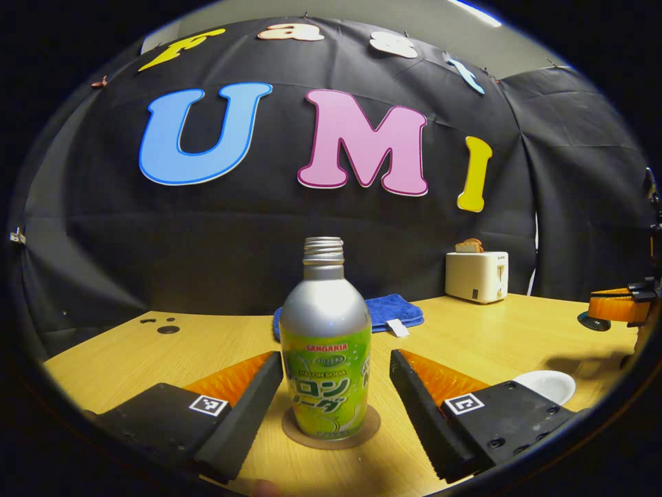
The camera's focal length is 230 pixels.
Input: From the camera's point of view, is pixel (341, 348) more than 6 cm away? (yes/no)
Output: Yes.
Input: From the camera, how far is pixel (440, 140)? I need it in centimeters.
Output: About 54.7 cm.
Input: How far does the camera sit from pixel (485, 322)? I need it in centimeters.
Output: About 41.0 cm.
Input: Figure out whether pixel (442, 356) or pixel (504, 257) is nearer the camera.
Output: Pixel (442, 356).
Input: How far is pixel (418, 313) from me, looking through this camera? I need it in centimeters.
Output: About 47.5 cm.
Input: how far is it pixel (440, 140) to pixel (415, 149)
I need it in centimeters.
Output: About 12.6 cm.
